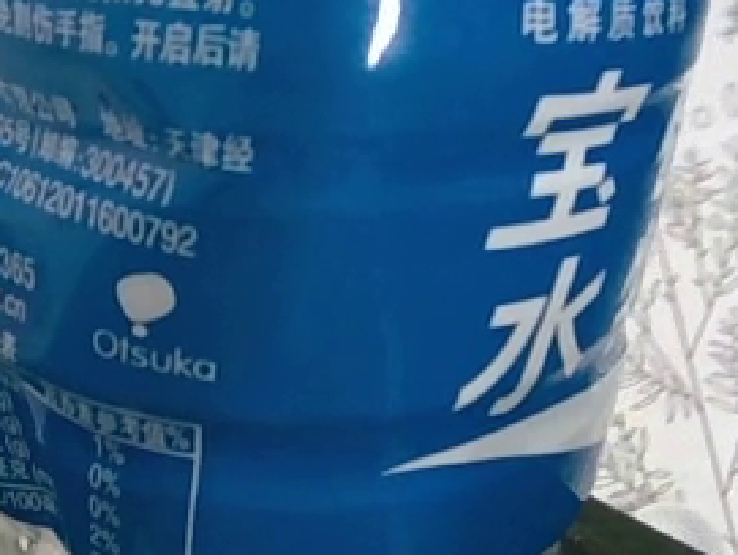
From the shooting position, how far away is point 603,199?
6.4 centimetres

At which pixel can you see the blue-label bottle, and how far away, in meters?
(265, 243), 0.056 meters

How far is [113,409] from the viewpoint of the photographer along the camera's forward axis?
2.43 inches

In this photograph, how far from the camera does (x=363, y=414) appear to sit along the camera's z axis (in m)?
0.061

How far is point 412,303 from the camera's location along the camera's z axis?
0.059 m

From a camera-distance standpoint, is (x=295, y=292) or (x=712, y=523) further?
(x=712, y=523)

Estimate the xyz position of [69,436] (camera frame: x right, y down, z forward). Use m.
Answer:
(-0.019, 0.010, 0.065)

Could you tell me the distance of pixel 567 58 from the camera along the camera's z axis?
57 millimetres

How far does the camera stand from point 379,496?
0.212 ft

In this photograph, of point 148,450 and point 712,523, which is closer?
point 148,450

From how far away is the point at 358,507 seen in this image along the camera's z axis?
0.212 feet

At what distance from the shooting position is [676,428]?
1.141ft

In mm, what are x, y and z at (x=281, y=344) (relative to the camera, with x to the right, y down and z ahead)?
(-5, 4, 58)

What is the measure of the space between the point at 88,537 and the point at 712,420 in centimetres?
30.7
